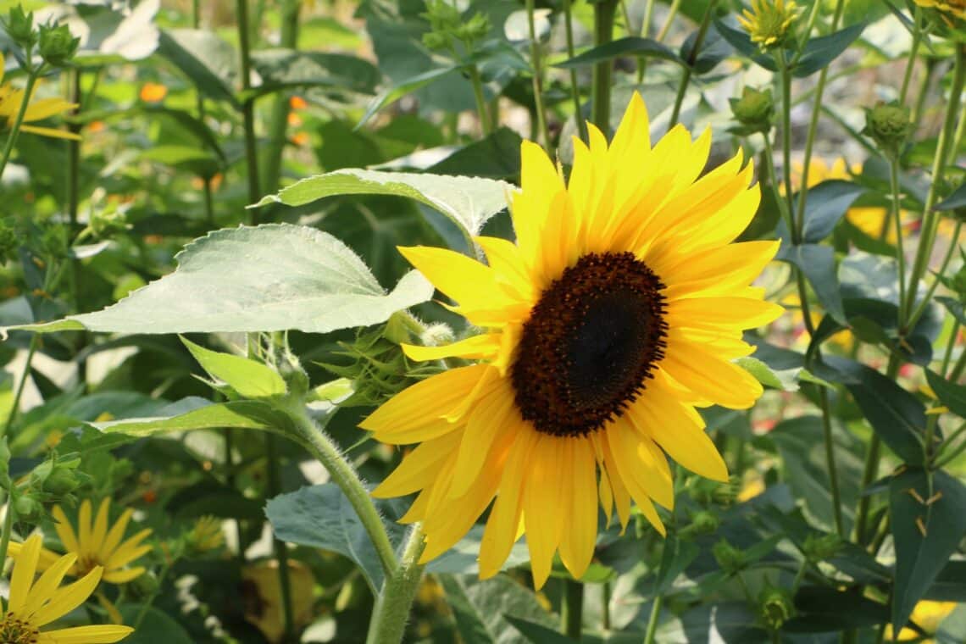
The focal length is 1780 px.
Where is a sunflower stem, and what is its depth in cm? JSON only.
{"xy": [345, 481], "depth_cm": 60.5}
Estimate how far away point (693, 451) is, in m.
0.612
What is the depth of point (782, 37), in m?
0.710
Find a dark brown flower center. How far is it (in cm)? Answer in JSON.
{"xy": [591, 344], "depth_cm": 61.8}
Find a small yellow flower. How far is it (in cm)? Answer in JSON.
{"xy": [97, 544], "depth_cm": 77.0}
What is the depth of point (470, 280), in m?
0.551
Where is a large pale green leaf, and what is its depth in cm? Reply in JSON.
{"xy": [408, 185], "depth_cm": 59.9}
